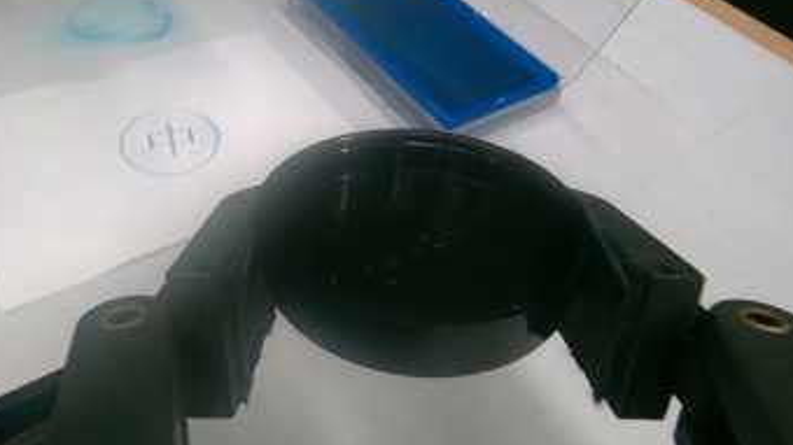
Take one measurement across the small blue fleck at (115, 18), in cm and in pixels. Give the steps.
True span ≈ 4.8 cm
Endpoints: (71, 18), (171, 18)
Span in the image = 171 - 71 = 100 px
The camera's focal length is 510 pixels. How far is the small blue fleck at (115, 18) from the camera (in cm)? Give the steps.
Distance from the camera = focal length * true span / span in the image = 510 * 4.8 / 100 = 24.5 cm
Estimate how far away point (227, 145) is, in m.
0.217
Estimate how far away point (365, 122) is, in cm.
24.1
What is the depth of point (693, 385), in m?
0.067
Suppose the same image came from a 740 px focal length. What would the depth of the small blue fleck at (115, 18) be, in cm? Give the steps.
Distance from the camera = focal length * true span / span in the image = 740 * 4.8 / 100 = 35.5 cm
